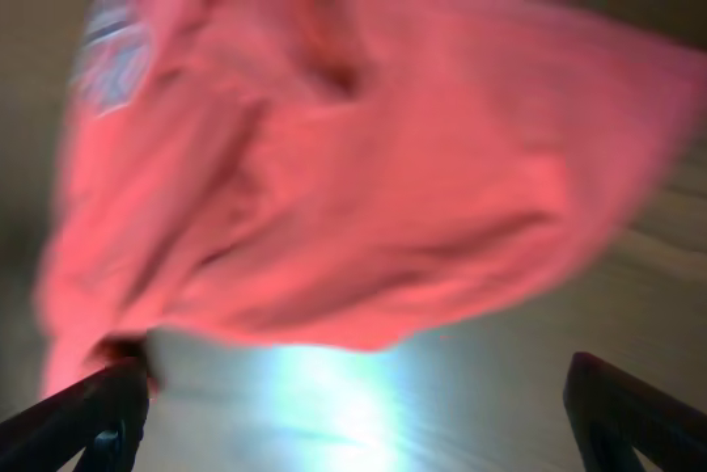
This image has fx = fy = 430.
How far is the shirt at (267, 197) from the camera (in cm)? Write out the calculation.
Real span ≈ 41.5 cm
Opposite edges: (59, 197), (642, 197)
Span in the image = 642 - 59 = 583 px
Depth = focal length · real span / span in the image = 430 · 41.5 / 583 = 30.6 cm
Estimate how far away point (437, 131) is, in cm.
26.8
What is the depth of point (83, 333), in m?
0.34
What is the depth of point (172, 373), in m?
0.34
